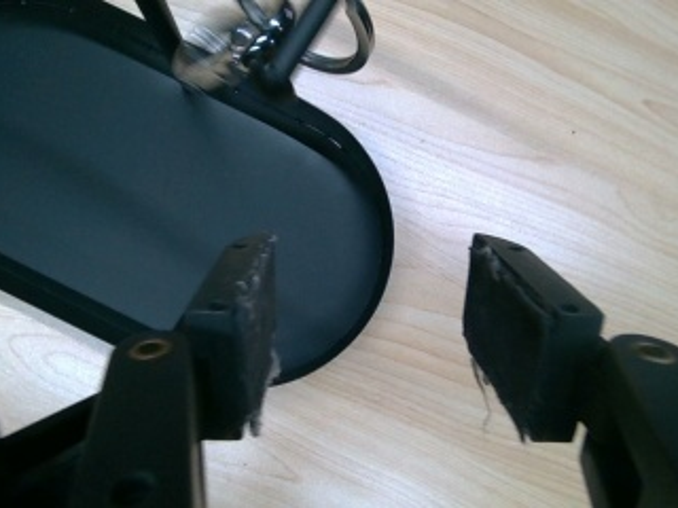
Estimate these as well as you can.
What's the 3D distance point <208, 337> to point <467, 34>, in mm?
280 mm.
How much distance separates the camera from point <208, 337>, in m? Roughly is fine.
0.07 m.
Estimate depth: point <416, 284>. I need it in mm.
268 mm.
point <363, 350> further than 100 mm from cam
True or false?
True.
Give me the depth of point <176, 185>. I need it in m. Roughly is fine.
0.26 m.
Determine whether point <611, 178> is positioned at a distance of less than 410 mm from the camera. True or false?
True.
